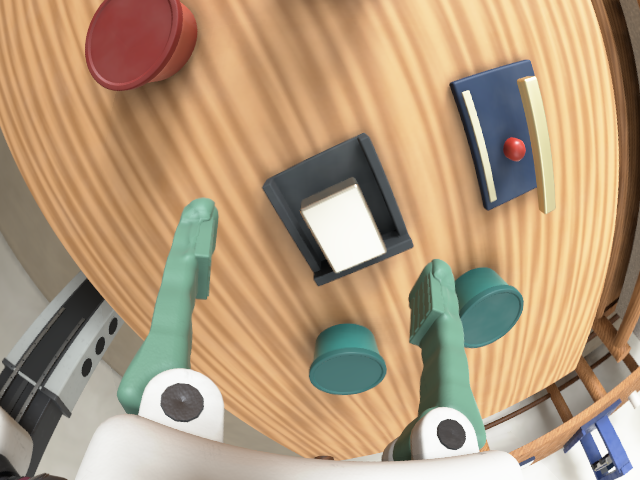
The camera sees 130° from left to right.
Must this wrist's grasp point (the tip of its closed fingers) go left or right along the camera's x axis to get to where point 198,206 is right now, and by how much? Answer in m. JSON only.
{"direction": "left", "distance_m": 0.052}

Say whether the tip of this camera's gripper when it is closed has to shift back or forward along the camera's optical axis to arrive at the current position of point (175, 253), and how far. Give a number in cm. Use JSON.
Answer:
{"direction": "back", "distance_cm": 4.5}

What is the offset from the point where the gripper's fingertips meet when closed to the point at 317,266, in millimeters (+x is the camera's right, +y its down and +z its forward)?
(-3, 21, 165)

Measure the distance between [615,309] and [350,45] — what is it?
1.764 metres

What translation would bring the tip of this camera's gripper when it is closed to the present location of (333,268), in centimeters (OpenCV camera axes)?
(1.2, 2.0, 13.3)

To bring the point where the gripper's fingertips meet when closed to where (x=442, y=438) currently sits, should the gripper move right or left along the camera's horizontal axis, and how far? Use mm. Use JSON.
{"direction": "right", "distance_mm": 29}

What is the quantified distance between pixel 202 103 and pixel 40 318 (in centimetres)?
76.6

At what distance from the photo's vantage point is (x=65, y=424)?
1.081 meters

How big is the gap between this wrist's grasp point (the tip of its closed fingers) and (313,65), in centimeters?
19.1

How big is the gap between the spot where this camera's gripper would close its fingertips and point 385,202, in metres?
0.159

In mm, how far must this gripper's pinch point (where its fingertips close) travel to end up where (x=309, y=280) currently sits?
211

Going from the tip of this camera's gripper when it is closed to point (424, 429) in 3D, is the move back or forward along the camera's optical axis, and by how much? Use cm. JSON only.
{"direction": "back", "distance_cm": 8.1}

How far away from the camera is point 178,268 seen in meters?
0.084

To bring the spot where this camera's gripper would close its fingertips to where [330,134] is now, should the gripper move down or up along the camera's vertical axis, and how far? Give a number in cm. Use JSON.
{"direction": "up", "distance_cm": 10.8}

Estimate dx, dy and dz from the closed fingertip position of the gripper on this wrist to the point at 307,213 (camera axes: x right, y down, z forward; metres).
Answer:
(-0.011, -0.029, 0.105)

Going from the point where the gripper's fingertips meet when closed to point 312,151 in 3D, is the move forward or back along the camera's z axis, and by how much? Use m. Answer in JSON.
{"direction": "forward", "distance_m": 0.132}

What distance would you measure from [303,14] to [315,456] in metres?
0.959

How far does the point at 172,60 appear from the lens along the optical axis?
0.615ft

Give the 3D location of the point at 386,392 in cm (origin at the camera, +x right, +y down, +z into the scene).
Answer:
(12.6, 28.9, 47.3)

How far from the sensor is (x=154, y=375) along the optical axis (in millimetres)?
52
